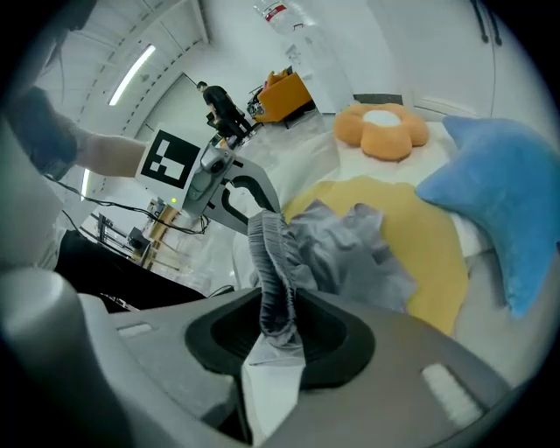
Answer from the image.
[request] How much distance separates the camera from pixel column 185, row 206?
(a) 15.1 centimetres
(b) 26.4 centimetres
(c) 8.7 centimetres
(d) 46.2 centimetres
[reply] (a) 15.1 centimetres
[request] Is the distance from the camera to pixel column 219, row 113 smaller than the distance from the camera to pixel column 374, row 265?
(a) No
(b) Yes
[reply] (a) No
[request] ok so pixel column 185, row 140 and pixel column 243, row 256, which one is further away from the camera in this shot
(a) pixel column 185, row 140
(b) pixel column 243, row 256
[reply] (b) pixel column 243, row 256
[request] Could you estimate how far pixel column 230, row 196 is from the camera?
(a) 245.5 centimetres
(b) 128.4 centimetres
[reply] (b) 128.4 centimetres
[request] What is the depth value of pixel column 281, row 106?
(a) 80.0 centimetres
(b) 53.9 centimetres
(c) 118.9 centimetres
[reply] (c) 118.9 centimetres
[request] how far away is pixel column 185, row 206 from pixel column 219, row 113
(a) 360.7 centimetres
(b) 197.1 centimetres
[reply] (a) 360.7 centimetres
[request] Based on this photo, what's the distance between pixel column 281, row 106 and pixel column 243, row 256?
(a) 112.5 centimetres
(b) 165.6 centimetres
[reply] (b) 165.6 centimetres
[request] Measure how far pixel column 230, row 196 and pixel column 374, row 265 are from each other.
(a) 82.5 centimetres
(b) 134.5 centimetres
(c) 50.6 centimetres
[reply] (b) 134.5 centimetres
